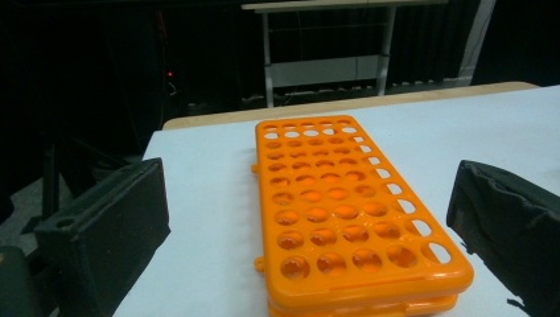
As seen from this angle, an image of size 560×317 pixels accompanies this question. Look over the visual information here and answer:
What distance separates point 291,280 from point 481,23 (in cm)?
286.9

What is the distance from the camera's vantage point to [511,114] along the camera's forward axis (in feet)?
1.54

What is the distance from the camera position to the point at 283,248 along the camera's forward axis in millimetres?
190

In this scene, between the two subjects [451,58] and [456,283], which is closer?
[456,283]

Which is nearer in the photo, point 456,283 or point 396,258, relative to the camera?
point 456,283

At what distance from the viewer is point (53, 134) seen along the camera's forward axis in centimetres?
119.2

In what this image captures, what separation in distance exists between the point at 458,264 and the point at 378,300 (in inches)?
2.18

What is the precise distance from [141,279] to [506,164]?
0.41m

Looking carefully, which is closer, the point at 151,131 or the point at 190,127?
the point at 190,127

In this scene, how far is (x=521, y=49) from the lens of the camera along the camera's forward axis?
3.947 ft

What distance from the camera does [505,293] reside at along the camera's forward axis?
0.21 m

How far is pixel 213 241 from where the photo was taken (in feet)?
0.86

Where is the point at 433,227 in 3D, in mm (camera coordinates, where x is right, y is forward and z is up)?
(108, 200, -48)

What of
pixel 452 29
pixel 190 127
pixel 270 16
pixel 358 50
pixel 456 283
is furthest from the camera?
pixel 452 29

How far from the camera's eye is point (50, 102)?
3.864 feet

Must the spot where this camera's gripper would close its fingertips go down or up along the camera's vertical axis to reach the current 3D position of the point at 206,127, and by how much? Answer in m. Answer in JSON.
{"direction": "up", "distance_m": 0.059}

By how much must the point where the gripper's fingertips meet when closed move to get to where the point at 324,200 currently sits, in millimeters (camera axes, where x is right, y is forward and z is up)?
(26, 118, -25)

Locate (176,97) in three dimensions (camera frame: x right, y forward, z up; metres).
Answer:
(-0.671, 1.848, 0.401)

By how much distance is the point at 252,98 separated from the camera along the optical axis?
2221 millimetres

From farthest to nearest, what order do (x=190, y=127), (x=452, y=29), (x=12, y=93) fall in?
(x=452, y=29) → (x=12, y=93) → (x=190, y=127)

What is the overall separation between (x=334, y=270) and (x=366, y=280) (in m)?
0.02

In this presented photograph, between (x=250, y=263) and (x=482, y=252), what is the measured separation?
0.19 meters

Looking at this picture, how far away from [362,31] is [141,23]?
1.40 m

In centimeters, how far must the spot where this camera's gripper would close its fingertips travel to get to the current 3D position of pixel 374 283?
9.6

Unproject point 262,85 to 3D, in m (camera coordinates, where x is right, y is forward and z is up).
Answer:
(-0.138, 2.171, 0.560)

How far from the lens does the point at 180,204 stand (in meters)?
0.31

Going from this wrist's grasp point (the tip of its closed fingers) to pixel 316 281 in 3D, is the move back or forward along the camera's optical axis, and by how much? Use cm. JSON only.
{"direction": "forward", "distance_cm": 5.5}
